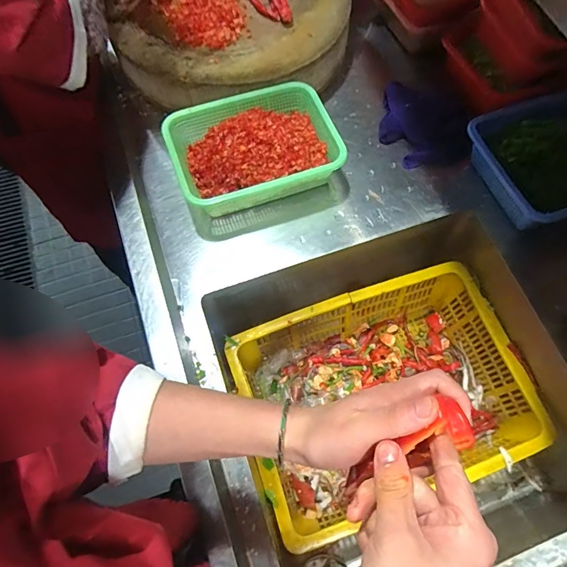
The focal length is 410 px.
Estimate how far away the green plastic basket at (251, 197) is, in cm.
71.0
